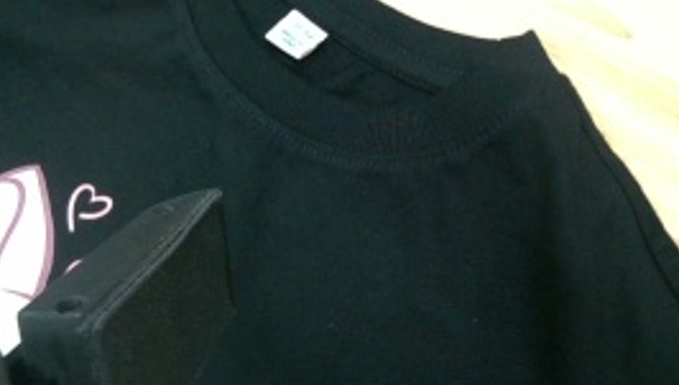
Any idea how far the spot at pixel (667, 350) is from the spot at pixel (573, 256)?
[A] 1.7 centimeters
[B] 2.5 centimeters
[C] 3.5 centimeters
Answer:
[C] 3.5 centimeters
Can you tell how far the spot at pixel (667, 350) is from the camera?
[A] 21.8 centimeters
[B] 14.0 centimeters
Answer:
[B] 14.0 centimeters
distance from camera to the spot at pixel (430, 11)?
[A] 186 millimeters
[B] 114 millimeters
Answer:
[A] 186 millimeters
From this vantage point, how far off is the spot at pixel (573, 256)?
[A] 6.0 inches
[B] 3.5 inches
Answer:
[A] 6.0 inches
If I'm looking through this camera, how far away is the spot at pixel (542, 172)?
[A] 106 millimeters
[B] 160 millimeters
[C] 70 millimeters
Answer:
[B] 160 millimeters
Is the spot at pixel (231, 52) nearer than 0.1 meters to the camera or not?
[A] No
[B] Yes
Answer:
[A] No
